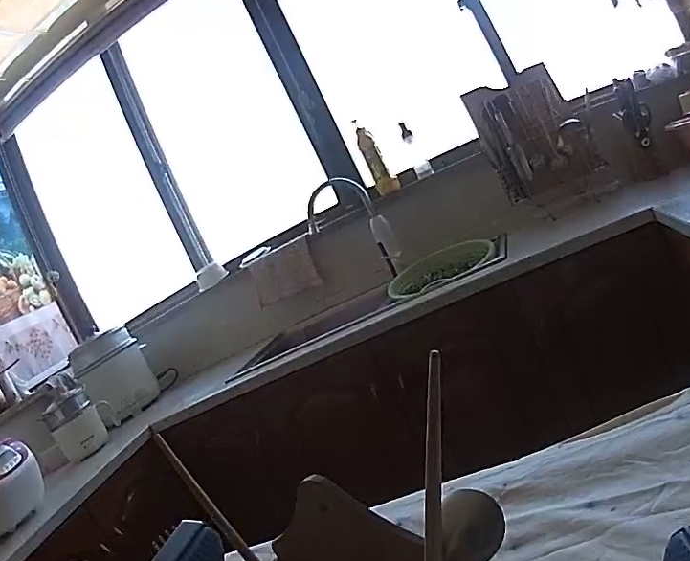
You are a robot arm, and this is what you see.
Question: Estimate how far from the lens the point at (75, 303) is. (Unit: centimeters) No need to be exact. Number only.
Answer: 241

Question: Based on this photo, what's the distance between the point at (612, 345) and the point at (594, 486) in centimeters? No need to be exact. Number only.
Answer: 87

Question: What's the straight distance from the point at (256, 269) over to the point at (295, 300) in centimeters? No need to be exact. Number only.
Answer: 17

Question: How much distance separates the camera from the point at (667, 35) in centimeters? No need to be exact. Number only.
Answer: 162

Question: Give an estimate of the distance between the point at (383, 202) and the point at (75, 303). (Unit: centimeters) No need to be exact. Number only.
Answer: 147

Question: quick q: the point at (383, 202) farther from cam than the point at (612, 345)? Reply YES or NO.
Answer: YES

